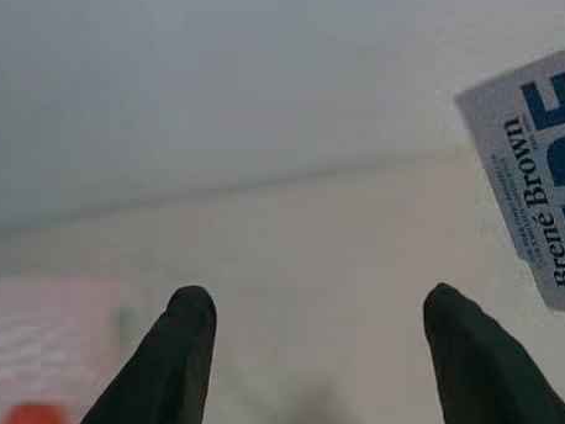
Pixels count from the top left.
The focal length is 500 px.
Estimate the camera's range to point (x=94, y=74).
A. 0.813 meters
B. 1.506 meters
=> A
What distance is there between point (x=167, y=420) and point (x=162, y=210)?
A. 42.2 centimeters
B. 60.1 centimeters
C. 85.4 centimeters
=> C
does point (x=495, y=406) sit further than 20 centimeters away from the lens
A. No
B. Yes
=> A
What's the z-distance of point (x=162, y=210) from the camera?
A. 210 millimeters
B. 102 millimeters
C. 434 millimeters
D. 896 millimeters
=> D
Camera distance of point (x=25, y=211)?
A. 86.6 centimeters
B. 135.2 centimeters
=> A
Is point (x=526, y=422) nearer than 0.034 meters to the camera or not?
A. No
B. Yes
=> A
